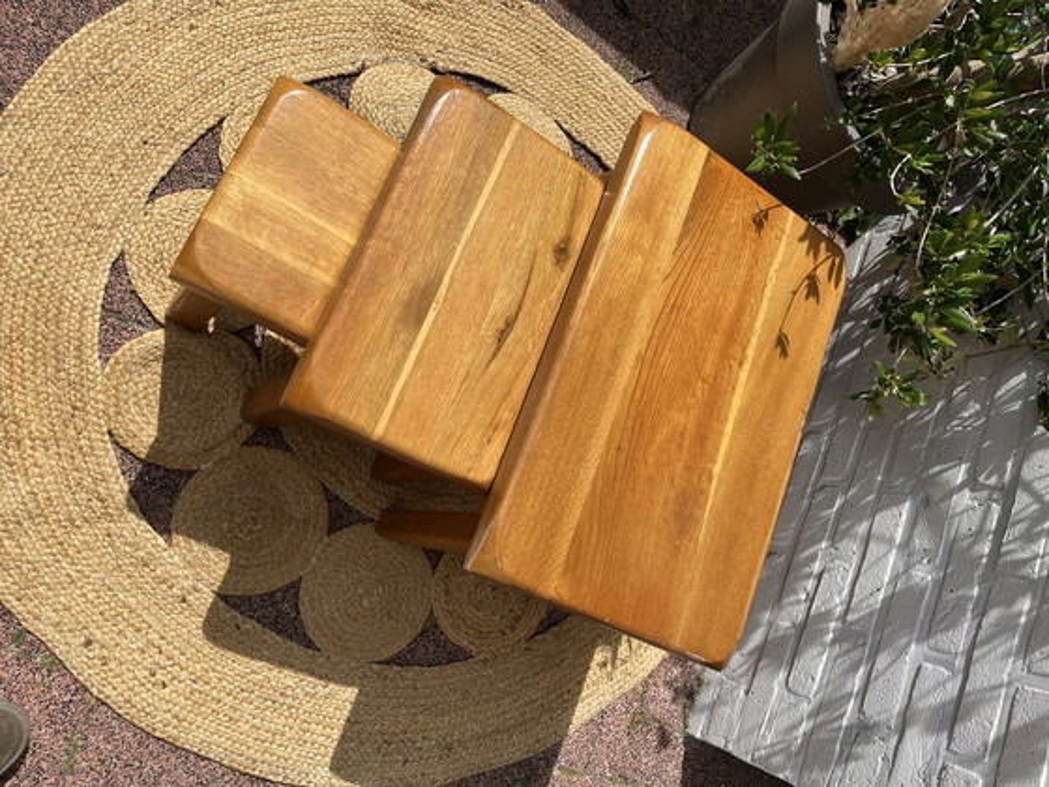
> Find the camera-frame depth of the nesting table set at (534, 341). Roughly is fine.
The camera is 162 centimeters from the nesting table set at (534, 341).
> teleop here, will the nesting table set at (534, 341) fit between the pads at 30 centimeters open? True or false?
False
